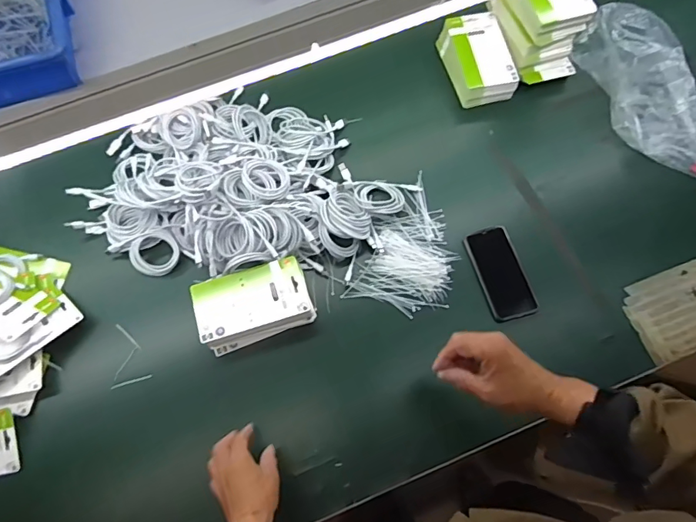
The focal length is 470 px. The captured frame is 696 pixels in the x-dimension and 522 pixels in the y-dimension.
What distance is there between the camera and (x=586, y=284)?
0.779 m

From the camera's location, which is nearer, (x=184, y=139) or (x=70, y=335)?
(x=70, y=335)

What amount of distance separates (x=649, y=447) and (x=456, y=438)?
1.250ft

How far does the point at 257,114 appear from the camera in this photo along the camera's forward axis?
0.899 metres

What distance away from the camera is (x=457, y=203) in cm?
95.7

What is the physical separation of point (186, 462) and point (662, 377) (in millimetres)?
1079

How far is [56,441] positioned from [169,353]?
9.13 inches

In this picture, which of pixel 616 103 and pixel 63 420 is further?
pixel 616 103

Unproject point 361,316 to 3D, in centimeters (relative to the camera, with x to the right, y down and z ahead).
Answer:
(2.3, 9.6, 81.0)

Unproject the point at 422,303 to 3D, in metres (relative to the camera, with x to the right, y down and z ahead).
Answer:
(0.126, 0.071, 0.793)

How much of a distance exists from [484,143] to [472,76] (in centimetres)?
12.9

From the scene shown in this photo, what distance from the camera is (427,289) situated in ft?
2.604

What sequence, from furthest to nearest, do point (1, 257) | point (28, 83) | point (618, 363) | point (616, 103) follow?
point (616, 103)
point (1, 257)
point (618, 363)
point (28, 83)

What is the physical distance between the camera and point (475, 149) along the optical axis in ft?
3.019

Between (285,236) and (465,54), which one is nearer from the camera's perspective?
(285,236)

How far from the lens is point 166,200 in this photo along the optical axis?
0.781 metres

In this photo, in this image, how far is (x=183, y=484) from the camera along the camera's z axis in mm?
838

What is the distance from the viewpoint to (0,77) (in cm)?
39.6

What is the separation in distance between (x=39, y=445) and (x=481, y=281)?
2.593 ft

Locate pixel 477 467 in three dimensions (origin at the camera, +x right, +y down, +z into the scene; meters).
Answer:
(0.317, 0.508, 1.151)

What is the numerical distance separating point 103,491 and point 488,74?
3.426ft

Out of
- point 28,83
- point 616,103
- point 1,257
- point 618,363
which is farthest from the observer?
point 616,103

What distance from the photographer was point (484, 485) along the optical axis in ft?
3.732
